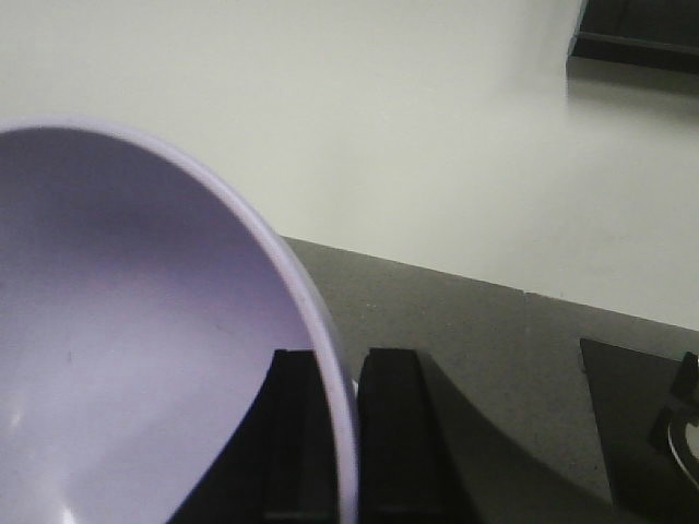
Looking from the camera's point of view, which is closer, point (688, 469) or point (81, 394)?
point (81, 394)

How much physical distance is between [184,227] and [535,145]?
0.621m

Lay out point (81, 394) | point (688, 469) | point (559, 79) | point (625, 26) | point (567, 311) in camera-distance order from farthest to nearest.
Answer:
point (567, 311) > point (559, 79) > point (625, 26) > point (688, 469) > point (81, 394)

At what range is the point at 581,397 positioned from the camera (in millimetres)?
541

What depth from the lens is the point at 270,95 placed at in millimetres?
754

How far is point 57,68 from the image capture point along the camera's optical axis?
833mm

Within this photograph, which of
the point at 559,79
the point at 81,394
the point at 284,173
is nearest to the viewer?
the point at 81,394

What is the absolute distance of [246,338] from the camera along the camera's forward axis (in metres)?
0.145

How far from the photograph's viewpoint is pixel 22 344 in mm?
155

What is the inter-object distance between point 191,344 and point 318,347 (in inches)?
3.02

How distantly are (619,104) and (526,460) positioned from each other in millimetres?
661

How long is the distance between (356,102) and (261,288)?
2.046ft

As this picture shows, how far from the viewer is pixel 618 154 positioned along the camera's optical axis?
65.5 centimetres

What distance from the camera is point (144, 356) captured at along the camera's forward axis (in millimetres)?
159

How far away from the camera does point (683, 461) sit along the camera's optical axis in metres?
0.463

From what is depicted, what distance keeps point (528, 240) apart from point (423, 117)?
21.5 centimetres

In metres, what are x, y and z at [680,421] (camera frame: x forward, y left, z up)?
(0.508, -0.309, -0.165)

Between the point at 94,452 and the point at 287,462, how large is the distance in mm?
106

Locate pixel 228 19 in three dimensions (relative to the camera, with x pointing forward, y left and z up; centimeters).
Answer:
(73.4, 16.2, 30.5)

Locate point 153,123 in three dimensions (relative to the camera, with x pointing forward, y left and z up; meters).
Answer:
(0.821, 0.295, 0.183)

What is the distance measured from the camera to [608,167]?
66.3cm

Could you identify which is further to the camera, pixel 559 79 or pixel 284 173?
pixel 284 173

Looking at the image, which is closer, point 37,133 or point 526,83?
point 37,133
